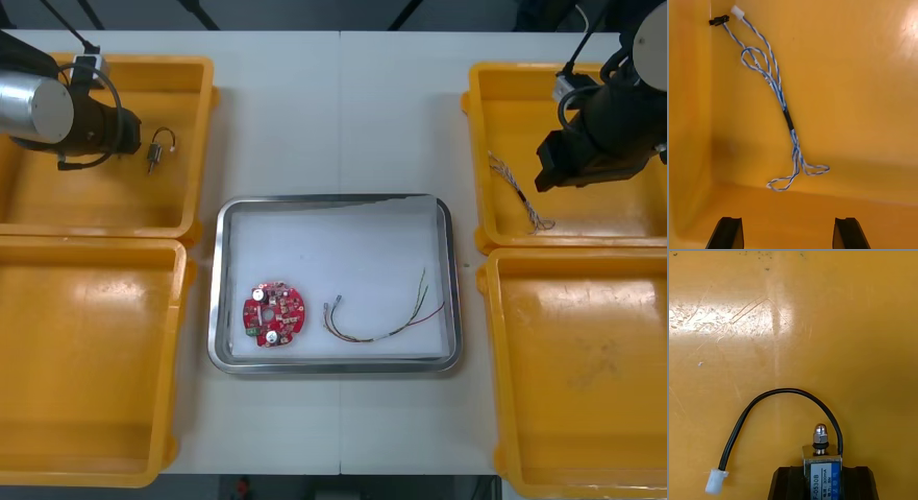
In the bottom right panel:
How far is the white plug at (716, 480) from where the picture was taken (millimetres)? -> Approx. 107mm
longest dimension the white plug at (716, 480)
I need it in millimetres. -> Approx. 11mm
